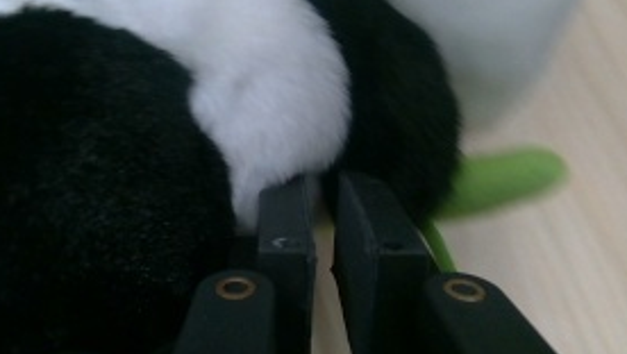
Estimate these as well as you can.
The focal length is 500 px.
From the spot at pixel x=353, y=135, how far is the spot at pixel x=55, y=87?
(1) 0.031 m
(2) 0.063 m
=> 2
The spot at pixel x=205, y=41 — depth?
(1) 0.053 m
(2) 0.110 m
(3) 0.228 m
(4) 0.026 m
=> 2
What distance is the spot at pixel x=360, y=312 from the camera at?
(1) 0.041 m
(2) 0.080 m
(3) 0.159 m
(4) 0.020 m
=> 2
